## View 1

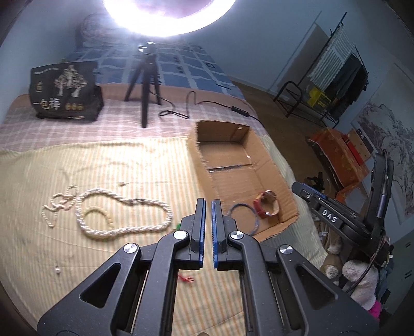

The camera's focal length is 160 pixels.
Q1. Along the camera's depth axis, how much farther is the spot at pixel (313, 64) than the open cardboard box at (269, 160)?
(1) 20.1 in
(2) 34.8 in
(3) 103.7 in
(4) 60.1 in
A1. (2) 34.8 in

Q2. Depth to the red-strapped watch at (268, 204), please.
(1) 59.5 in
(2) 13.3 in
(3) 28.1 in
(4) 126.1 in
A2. (2) 13.3 in

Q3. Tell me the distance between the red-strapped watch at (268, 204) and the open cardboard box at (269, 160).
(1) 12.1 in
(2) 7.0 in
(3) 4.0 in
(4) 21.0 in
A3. (3) 4.0 in

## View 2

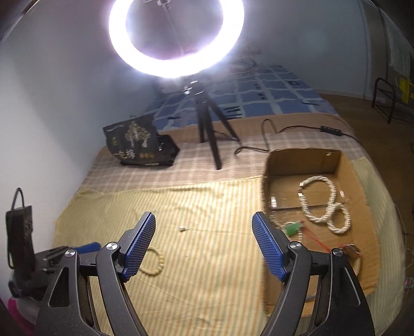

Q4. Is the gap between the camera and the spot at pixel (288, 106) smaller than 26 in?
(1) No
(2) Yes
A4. (2) Yes

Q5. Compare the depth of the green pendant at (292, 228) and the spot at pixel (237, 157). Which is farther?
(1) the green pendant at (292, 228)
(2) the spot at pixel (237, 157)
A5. (2) the spot at pixel (237, 157)

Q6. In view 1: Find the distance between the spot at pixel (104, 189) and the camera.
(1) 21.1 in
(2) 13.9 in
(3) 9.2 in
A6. (3) 9.2 in

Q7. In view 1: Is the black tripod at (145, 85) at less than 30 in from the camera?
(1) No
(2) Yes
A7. (2) Yes

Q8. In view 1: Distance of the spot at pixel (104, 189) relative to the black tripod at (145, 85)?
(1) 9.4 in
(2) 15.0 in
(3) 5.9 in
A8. (1) 9.4 in

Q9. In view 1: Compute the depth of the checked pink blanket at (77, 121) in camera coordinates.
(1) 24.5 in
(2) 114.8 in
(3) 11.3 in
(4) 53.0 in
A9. (3) 11.3 in

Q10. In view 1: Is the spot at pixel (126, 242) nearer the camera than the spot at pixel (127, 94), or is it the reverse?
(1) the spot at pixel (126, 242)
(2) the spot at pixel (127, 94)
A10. (1) the spot at pixel (126, 242)

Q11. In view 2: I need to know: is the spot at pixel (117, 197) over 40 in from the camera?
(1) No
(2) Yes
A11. (1) No

